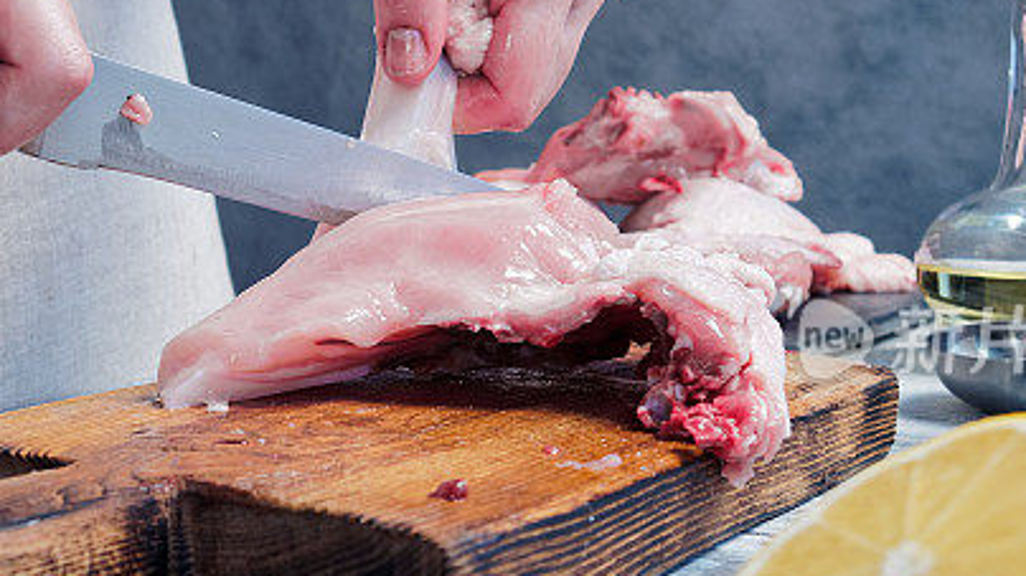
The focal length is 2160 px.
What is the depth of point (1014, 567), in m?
0.339
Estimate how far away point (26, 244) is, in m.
0.676
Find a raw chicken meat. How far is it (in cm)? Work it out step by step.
Location: (506, 315)
Opposite edges: (181, 336), (780, 336)
Size in pixels = 780 − 181 = 599 px
Actual size ≈ 14.9 cm
Depth = focal length × actual size / size in pixels = 2160 × 14.9 / 599 = 53.7 cm
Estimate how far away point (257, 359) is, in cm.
53.1
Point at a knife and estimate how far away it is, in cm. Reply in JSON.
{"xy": [79, 138], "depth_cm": 53.8}
